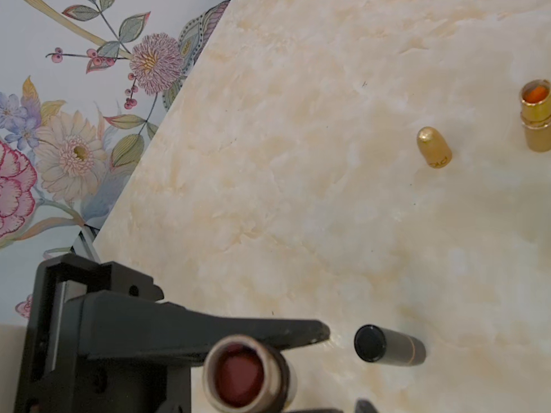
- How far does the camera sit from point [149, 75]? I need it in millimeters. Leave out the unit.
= 600
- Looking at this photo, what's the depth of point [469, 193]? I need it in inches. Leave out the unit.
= 11
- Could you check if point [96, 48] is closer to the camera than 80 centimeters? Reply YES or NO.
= YES
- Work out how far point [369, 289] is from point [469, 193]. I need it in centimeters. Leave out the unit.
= 10
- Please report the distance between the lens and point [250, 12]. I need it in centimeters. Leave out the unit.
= 53
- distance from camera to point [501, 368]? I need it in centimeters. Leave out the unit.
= 24
